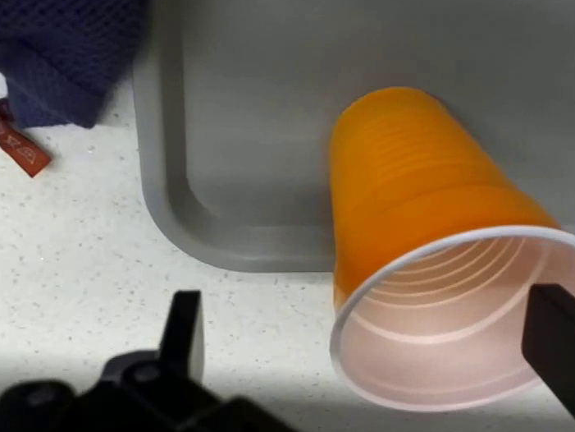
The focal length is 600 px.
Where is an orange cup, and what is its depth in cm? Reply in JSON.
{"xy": [448, 241], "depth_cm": 17.1}
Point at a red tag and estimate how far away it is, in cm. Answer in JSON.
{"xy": [21, 149], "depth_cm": 27.2}
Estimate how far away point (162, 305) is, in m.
0.357
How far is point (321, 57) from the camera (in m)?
0.257
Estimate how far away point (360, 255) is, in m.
0.195
